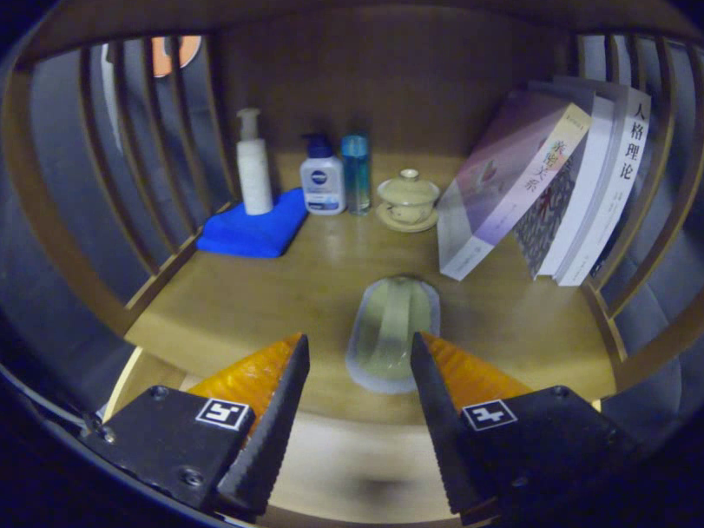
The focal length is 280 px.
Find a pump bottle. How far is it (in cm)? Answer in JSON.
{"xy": [323, 181], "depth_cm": 38.9}
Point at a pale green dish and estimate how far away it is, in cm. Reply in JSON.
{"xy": [392, 332], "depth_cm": 19.0}
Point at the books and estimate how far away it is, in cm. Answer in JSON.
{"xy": [546, 174], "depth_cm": 20.5}
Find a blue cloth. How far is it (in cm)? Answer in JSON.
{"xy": [255, 230], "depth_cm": 35.5}
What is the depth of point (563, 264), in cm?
26.2
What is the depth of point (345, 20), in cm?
27.1
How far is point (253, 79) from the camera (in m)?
0.34
